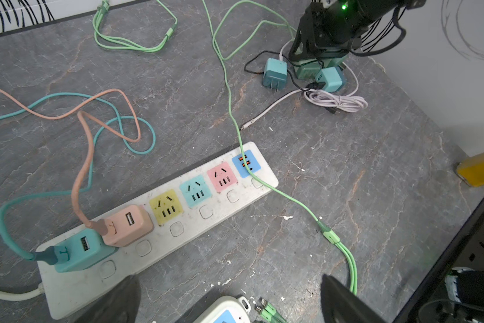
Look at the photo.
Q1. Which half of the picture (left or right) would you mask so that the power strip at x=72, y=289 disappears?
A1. Left.

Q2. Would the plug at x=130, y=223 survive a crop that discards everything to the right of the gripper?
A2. Yes.

